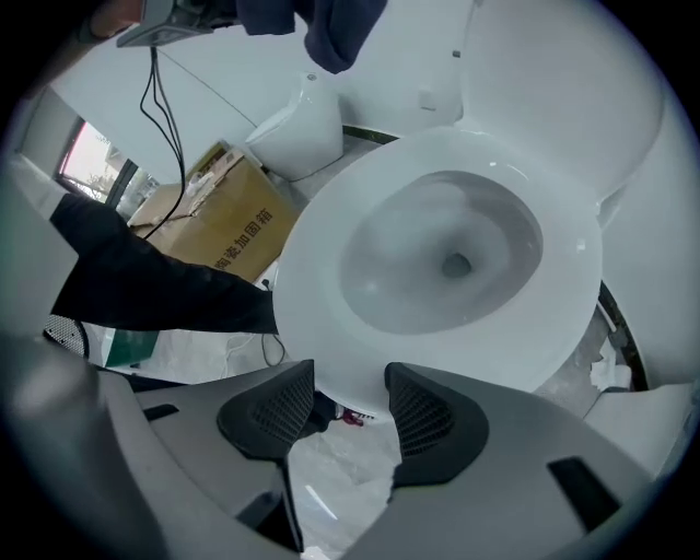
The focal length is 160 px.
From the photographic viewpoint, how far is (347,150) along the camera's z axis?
3.383ft

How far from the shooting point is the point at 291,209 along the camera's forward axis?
707mm

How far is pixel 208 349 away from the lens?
0.756m

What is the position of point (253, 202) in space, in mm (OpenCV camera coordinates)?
(-395, -318, 565)

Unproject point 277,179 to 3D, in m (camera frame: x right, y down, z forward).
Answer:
(-0.610, -0.835, 1.150)

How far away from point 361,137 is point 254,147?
0.772 m

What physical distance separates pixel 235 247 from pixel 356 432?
0.831m

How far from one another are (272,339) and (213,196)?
2.001 feet

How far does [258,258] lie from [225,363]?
0.577 m

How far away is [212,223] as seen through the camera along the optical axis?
0.508 meters

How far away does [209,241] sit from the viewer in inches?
21.14

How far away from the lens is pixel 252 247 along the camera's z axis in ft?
2.238

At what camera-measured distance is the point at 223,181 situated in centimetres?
44.5

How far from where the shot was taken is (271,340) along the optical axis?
2.127 feet

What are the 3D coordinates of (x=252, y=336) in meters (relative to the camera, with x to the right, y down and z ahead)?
(-0.472, 0.252, 0.690)

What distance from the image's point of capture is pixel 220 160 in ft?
2.169

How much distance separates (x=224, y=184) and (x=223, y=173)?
0.133 feet

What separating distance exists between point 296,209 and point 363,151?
2.055ft
